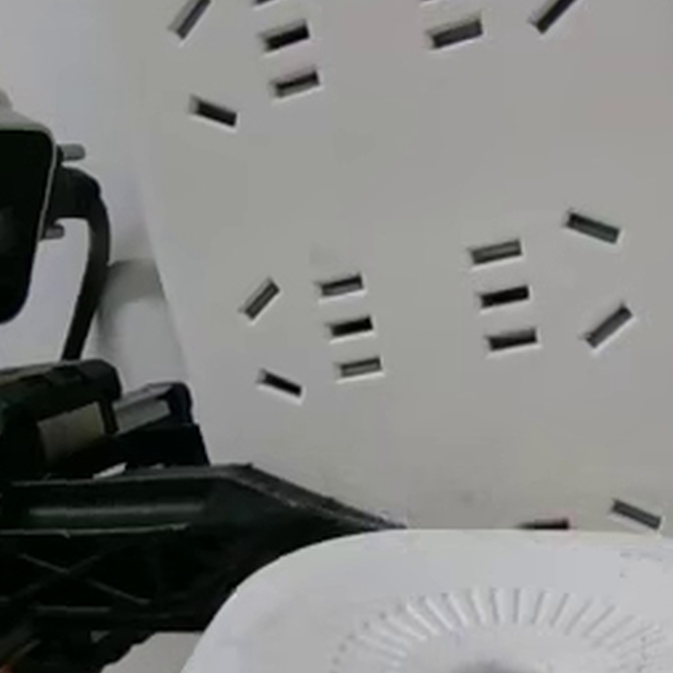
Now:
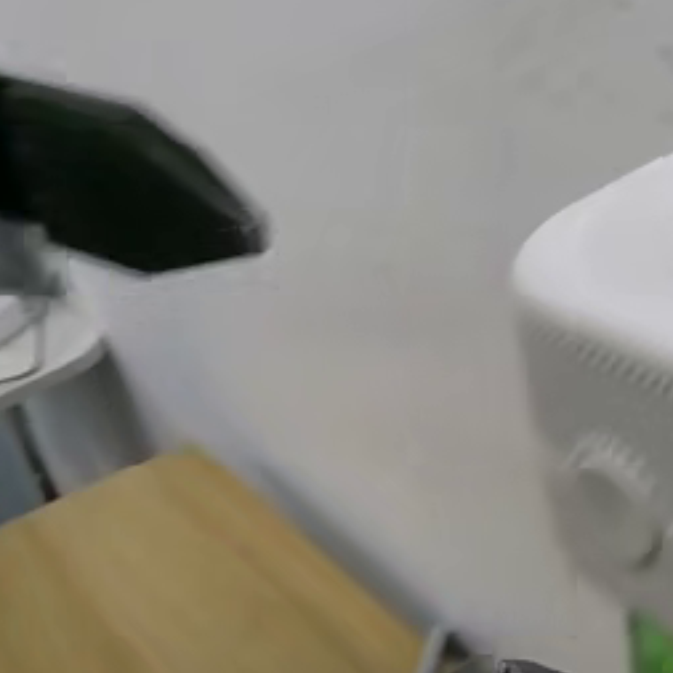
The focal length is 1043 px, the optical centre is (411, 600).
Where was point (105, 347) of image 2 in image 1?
out of view
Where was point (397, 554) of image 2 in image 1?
out of view
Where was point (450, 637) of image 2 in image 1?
out of view
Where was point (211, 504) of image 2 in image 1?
out of view
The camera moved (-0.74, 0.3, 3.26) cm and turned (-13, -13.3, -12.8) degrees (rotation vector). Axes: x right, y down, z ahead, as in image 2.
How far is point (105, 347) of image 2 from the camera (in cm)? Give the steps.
Match in image 1: out of view, so can't triangulate
Depth ≈ 86.9 cm
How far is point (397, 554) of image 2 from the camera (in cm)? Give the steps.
Match in image 1: out of view, so can't triangulate
Depth ≈ 48.7 cm
